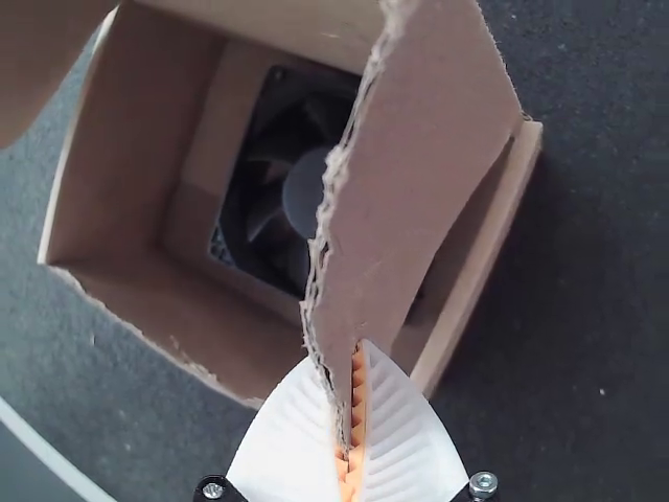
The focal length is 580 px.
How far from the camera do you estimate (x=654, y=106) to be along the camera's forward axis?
216mm

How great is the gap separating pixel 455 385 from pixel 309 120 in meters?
0.140

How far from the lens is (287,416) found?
123 mm

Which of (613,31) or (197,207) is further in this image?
(197,207)

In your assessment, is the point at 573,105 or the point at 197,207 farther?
the point at 197,207

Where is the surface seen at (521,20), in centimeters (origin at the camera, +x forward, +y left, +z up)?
(23.4, -8.3, 11.3)

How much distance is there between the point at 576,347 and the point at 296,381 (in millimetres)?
163

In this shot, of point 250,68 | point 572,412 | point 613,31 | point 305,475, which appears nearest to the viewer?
point 305,475

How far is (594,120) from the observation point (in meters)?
0.228

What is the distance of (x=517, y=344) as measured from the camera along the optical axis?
0.253 meters

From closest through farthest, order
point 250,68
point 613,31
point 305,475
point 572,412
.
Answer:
1. point 305,475
2. point 613,31
3. point 572,412
4. point 250,68

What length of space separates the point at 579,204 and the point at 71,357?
1.092 ft

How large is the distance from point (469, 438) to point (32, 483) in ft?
1.276

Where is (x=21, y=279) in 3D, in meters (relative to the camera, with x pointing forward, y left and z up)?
(0.372, 0.243, -0.012)

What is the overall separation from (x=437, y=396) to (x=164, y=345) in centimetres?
13.2

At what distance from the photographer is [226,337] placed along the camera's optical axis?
0.247 meters

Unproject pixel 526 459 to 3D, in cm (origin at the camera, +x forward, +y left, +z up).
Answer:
(25.7, -9.1, -9.7)

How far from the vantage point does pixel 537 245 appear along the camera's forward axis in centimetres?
24.5

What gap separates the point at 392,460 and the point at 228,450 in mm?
228

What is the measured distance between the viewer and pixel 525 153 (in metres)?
0.179

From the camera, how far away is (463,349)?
26.3 cm

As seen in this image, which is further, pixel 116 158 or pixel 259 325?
pixel 259 325

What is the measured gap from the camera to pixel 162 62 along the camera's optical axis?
0.804 ft
